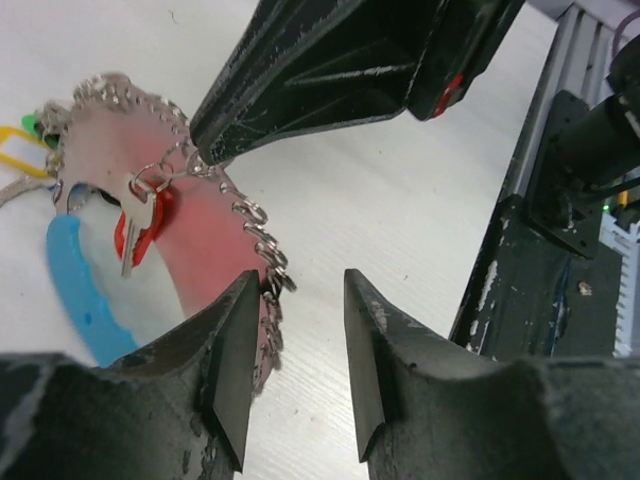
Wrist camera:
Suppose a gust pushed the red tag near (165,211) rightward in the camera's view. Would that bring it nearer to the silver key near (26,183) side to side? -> no
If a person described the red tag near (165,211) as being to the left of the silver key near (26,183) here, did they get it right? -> no
